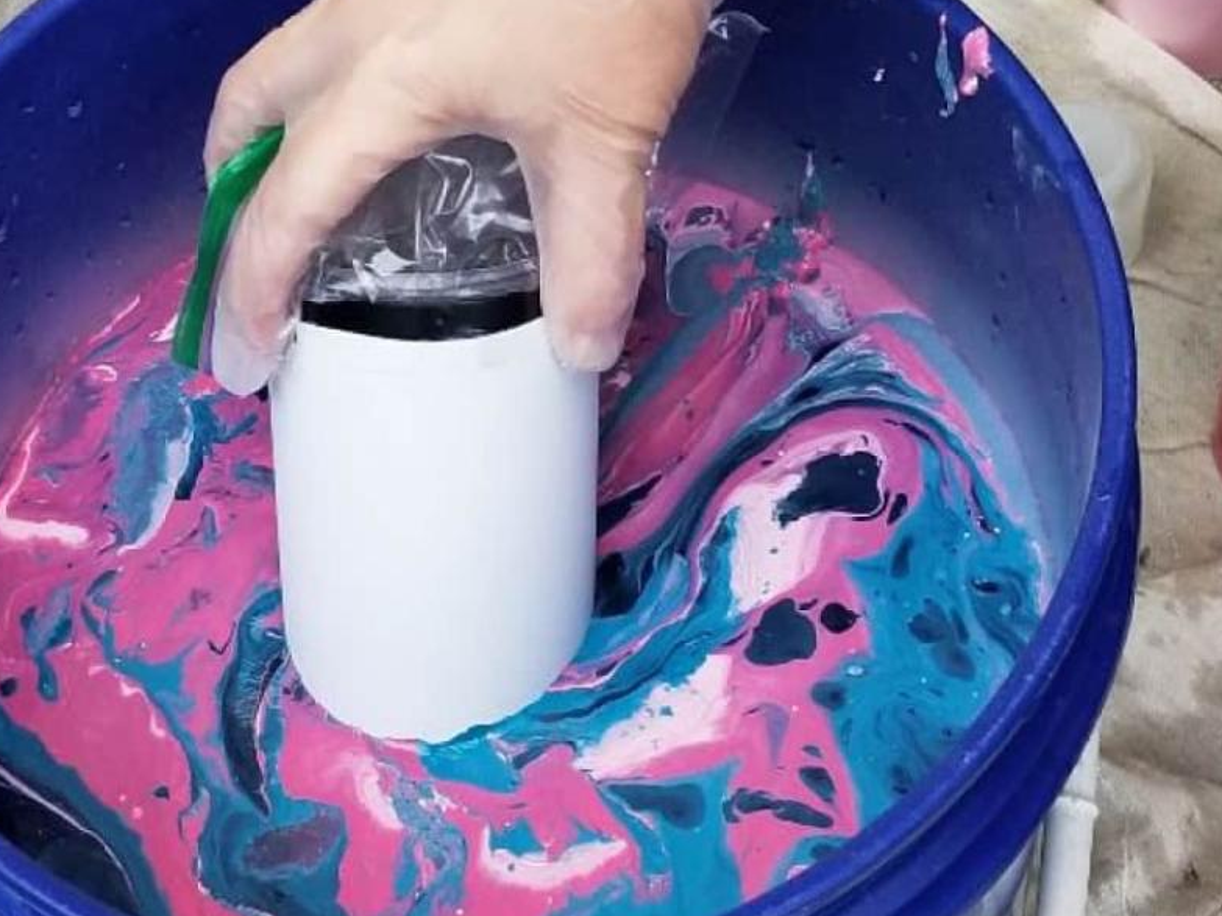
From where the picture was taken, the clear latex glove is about 87.0cm away.
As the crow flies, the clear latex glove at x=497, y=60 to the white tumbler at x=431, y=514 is 11.3cm.
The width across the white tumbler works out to 7.7cm.
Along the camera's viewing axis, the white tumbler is 91.6cm out.
